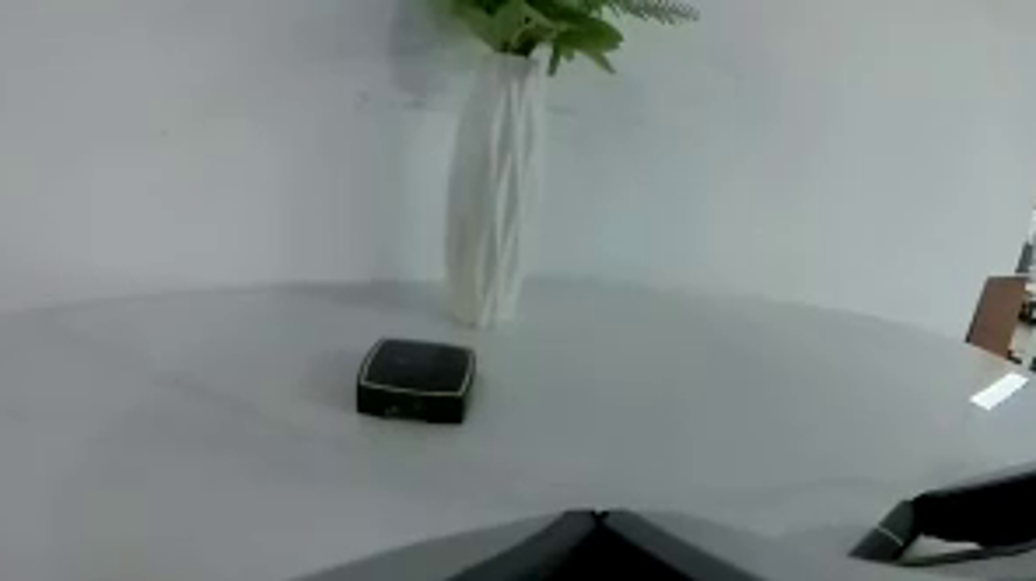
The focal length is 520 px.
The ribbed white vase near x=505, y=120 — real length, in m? 0.205 m
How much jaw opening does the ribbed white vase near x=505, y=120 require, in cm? 6.4 cm
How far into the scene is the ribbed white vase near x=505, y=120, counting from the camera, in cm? 36.4 cm
